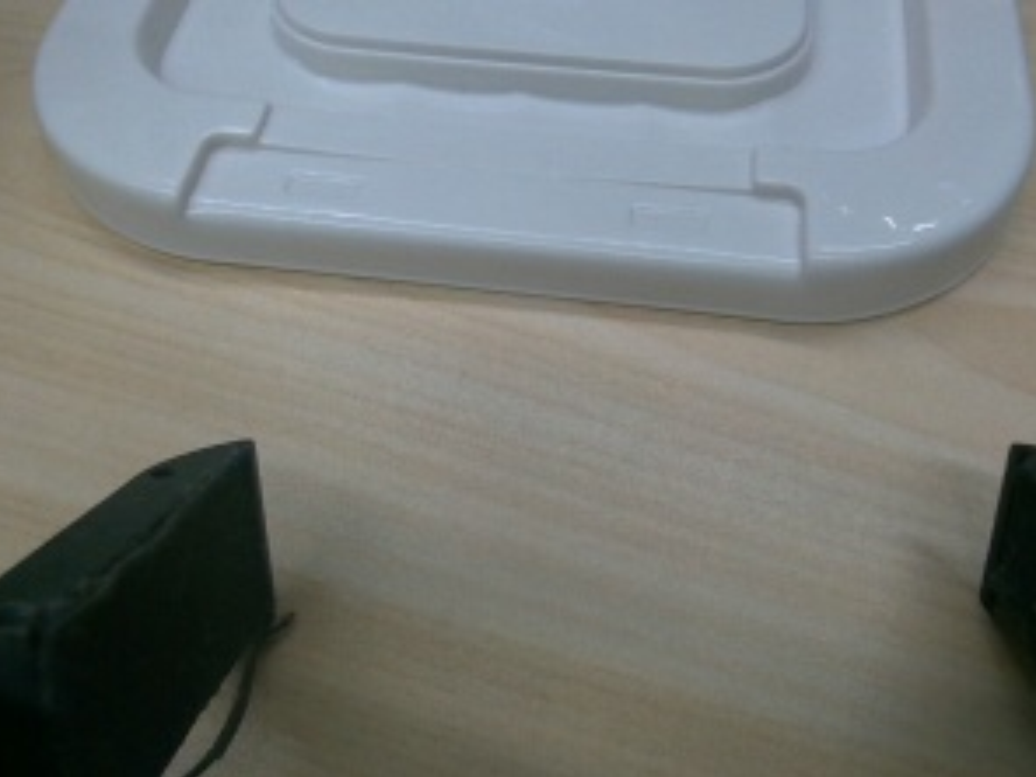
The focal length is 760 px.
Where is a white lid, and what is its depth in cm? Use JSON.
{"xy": [554, 159], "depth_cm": 12.5}
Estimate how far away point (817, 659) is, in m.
0.095
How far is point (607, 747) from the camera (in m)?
0.090
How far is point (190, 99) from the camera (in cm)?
12.2
